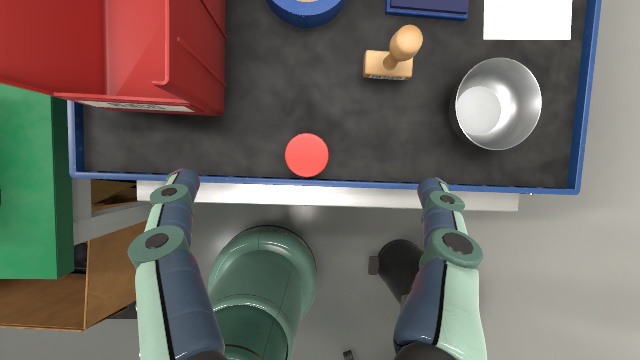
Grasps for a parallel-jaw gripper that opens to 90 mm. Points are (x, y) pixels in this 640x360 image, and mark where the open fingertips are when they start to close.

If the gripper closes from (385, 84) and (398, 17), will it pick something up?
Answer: Yes

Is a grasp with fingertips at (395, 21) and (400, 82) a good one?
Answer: Yes

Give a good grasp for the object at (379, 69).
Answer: [[388, 22], [411, 80]]

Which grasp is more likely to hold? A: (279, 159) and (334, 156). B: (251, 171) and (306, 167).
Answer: A

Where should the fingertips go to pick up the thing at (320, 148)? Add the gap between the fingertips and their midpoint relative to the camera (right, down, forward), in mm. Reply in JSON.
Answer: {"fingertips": [[277, 151], [335, 159]], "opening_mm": 77, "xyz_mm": [-17, -32, 297]}

